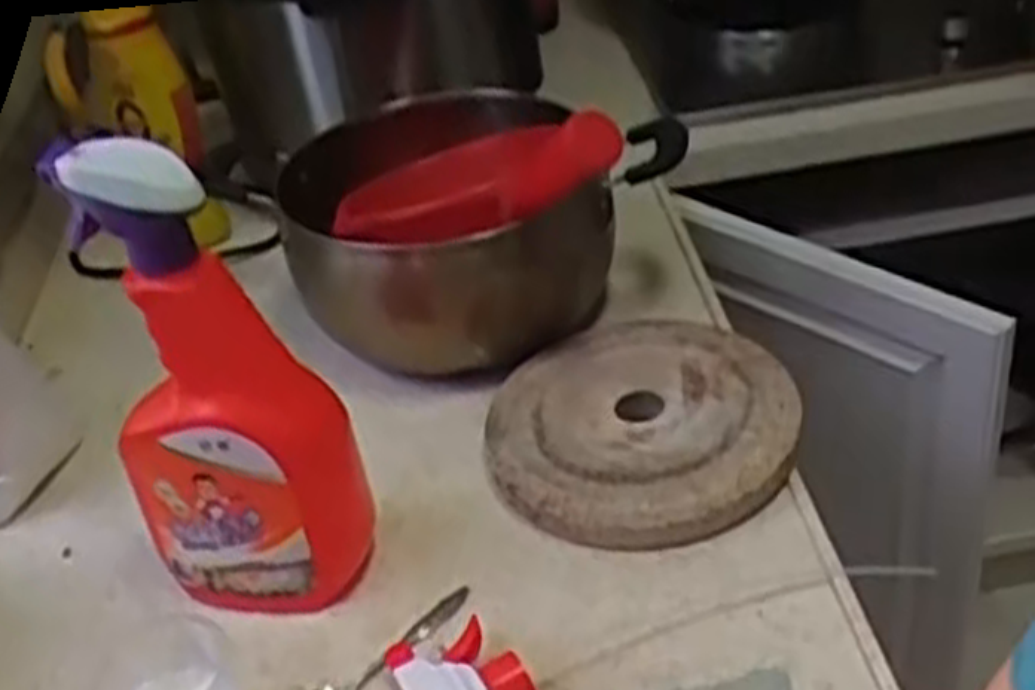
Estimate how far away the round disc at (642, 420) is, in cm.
82.0
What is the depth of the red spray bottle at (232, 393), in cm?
65.5
